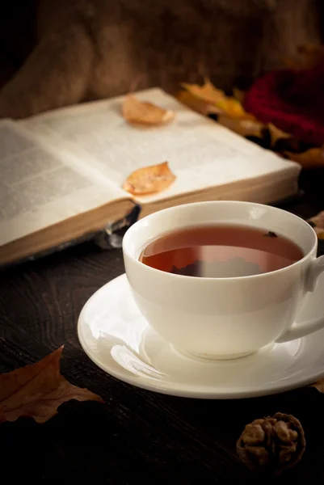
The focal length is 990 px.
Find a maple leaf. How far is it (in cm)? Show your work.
Position in the image: (217, 99)
Edge pixels: (183, 82), (254, 118)
Span in the image = √((254 − 183)² + (118 − 82)²) = 80 px
Actual span ≈ 6.6 cm
Depth = focal length × actual span / span in the image = 990 × 6.6 / 80 = 81.7 cm
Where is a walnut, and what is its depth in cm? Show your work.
Position in the image: (271, 443)
Edge pixels: (237, 454), (303, 432)
Span in the image = √((303 − 237)² + (454 − 432)²) = 70 px
Actual span ≈ 3.2 cm
Depth = focal length × actual span / span in the image = 990 × 3.2 / 70 = 45.3 cm
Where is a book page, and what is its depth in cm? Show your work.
Position in the image: (160, 145)
Edge pixels: (27, 120), (298, 171)
Span in the image = √((298 − 27)² + (171 − 120)²) = 276 px
Actual span ≈ 20.4 cm
Depth = focal length × actual span / span in the image = 990 × 20.4 / 276 = 73.2 cm
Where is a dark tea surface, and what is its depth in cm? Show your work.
Position in the image: (220, 252)
Edge pixels: (141, 252), (301, 252)
Span in the image = 301 − 141 = 160 px
Actual span ≈ 8.4 cm
Depth = focal length × actual span / span in the image = 990 × 8.4 / 160 = 52.0 cm
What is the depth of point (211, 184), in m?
0.668
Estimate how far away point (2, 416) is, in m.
0.491
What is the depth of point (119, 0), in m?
0.855
